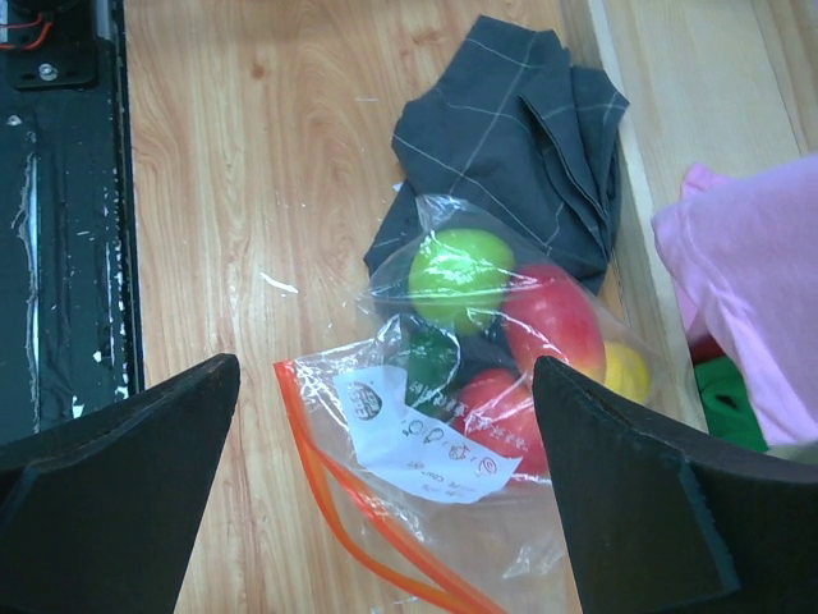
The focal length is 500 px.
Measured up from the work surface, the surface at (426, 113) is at 45 millimeters.
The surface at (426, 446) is 94 millimeters above the work surface.
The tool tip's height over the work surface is 252 millimeters.
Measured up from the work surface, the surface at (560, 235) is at 24 millimeters.
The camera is 401 millimeters above the work surface.
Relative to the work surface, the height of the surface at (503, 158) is 45 millimeters.
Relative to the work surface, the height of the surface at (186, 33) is 0 millimeters.
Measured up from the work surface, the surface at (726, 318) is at 196 millimeters.
